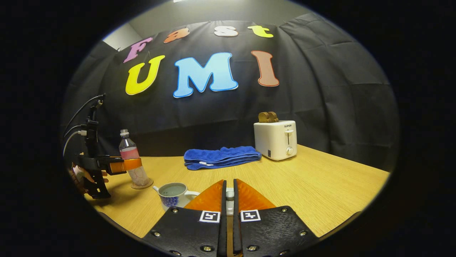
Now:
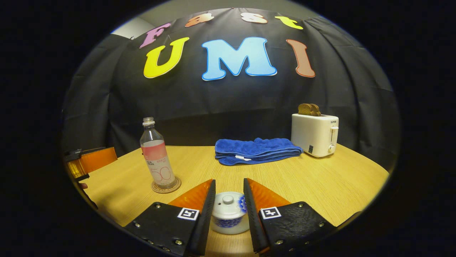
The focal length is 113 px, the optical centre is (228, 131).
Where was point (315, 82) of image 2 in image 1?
[279, 90]
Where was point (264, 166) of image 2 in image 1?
[224, 170]
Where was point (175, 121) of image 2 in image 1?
[152, 135]
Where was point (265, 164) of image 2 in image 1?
[225, 168]
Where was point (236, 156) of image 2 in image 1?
[200, 162]
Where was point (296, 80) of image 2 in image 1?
[259, 90]
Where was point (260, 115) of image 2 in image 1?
[224, 126]
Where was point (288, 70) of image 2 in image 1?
[250, 82]
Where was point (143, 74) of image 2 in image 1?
[125, 91]
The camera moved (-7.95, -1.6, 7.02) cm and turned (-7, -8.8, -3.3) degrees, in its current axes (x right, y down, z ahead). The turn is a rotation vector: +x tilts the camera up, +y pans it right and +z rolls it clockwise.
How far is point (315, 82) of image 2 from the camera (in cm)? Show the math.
Match in image 1: (279, 90)
Lens distortion: too large to triangulate
Depth ~ 46.4 cm
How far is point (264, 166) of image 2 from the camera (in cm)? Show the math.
Match in image 1: (224, 170)
Lens distortion: too large to triangulate
Depth ~ 33.1 cm
